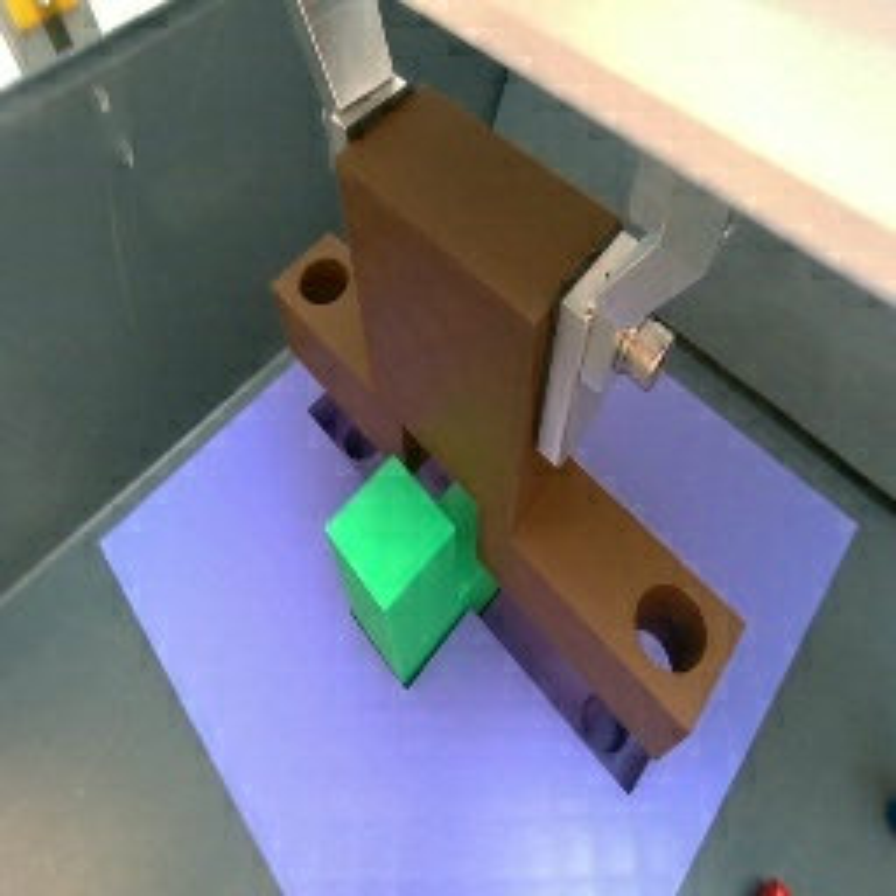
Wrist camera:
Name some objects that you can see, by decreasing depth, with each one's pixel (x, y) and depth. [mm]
green block: [477, 586], 210 mm
purple board: [344, 778], 192 mm
green block: [393, 547], 169 mm

